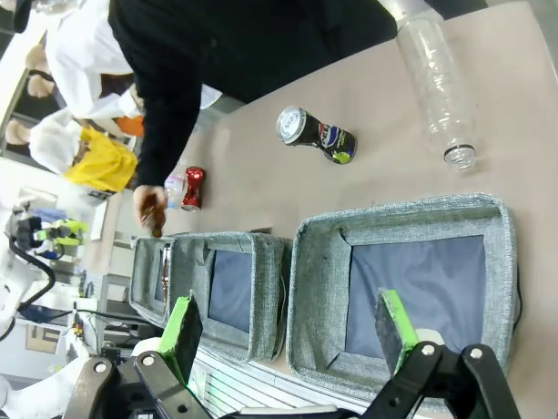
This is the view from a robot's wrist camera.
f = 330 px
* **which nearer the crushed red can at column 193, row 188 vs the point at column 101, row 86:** the crushed red can at column 193, row 188
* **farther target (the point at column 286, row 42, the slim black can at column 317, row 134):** the point at column 286, row 42
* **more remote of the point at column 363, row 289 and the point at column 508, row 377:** the point at column 363, row 289
